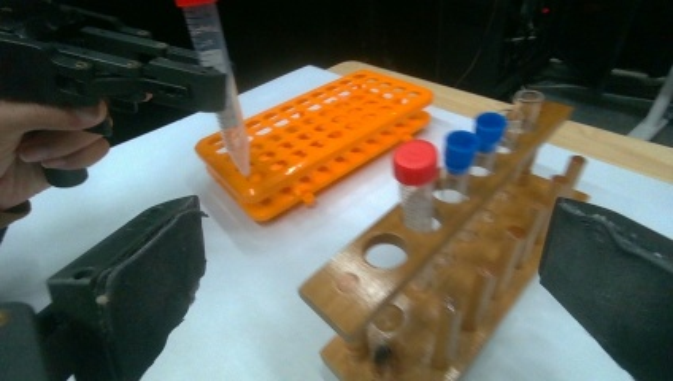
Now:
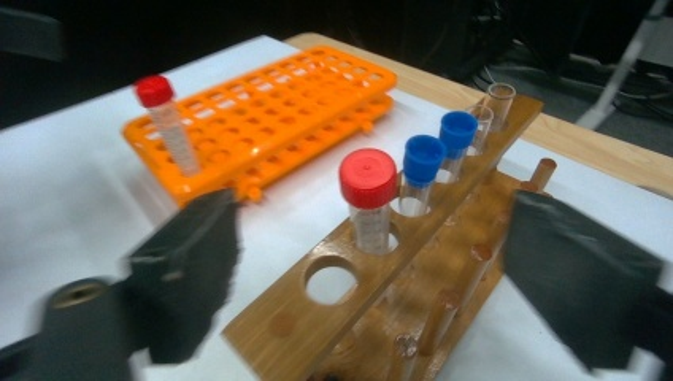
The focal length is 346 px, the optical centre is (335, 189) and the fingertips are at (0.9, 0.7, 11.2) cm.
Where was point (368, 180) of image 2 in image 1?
[415, 162]
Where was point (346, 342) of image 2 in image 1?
[396, 320]
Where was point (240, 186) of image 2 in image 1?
[296, 191]
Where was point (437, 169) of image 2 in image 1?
[472, 159]
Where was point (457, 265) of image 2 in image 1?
[495, 255]
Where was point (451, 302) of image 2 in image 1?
[490, 270]
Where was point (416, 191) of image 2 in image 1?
[455, 181]
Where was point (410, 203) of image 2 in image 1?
[450, 194]
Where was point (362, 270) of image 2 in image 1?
[412, 243]
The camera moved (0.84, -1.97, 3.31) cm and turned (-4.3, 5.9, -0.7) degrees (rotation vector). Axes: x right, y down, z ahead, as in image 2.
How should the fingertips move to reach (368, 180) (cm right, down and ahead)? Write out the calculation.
Same point in image 1: (415, 162)
Lens distortion: small
Without the rotation = (415, 162) rotated by (4.3, -5.9, 0.7) degrees = (379, 137)
Parallax in y = 137 - 180 = -43 px
Pixels from centre = 137 - 189 = -52 px
Depth = (focal length * move down - pixels from centre * move ahead) / parallax = (346 * (-1.97) - (-52) * 3.31) / (-43) = (-681.62 - (-172.12)) / (-43) = -509.5 / (-43) = 11.8 cm
Right of the camera = (x - centre x) * depth / focal length = (368 - 335) * 11.8 / 346 = 1.1 cm
Down from the camera = (y - centre y) * depth / focal length = (180 - 189) * 11.8 / 346 = -0.3 cm
From the fingertips = (right, down, depth) - fingertips = (1.1, -0.3, 11.8) - (0.9, 0.7, 11.2) = (0.2, -1.0, 0.6) cm
Would closing now pinch that exact spot? maybe
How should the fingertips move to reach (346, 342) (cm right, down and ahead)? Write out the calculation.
Same point in image 1: (396, 320)
Lens distortion: small
Without the rotation = (396, 320) rotated by (4.3, -5.9, 0.7) degrees = (357, 290)
Parallax in y = 290 - 342 = -52 px
Pixels from centre = 290 - 189 = 101 px
Depth = (focal length * move down - pixels from centre * move ahead) / parallax = (346 * (-1.97) - 101 * 3.31) / (-52) = (-681.62 - 334.31) / (-52) = -1015.93 / (-52) = 19.5 cm
Right of the camera = (x - centre x) * depth / focal length = (346 - 335) * 19.5 / 346 = 0.6 cm
Down from the camera = (y - centre y) * depth / focal length = (342 - 189) * 19.5 / 346 = 8.6 cm
From the fingertips = (right, down, depth) - fingertips = (0.6, 8.6, 19.5) - (0.9, 0.7, 11.2) = (-0.3, 7.9, 8.3) cm
Would closing now pinch that exact spot? no
